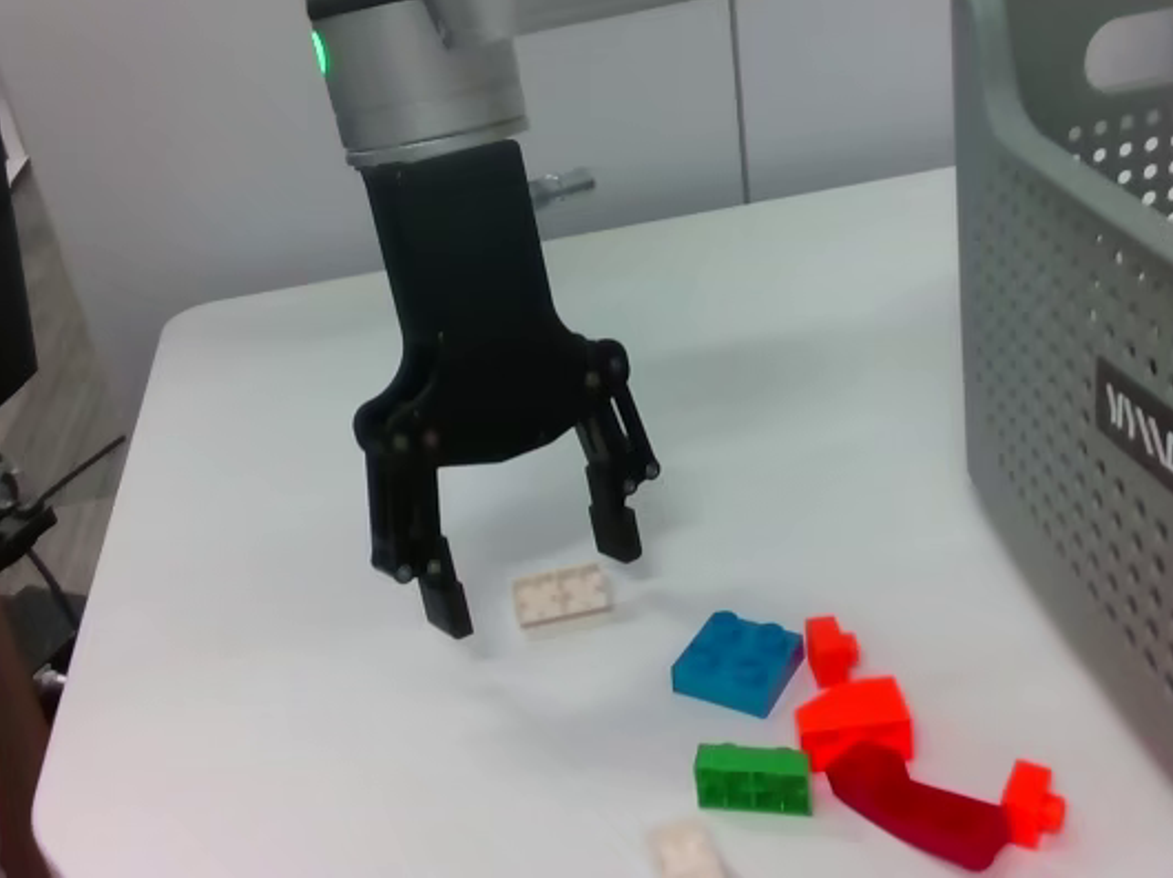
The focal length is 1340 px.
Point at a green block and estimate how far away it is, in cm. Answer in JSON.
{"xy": [735, 777], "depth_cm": 37.2}
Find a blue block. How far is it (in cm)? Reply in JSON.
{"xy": [735, 666], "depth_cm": 41.5}
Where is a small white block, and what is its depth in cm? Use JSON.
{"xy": [558, 596], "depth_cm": 46.6}
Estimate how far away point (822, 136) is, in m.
0.795
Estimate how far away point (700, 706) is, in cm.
41.4
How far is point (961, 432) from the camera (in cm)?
53.0
